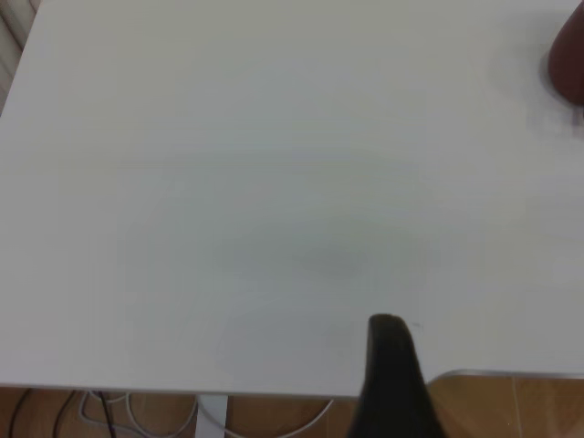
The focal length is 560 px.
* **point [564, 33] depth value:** 21 inches
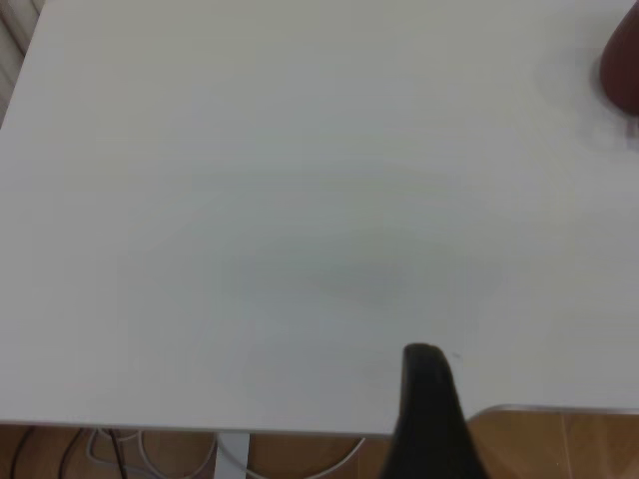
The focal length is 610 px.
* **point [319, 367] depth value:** 18 inches
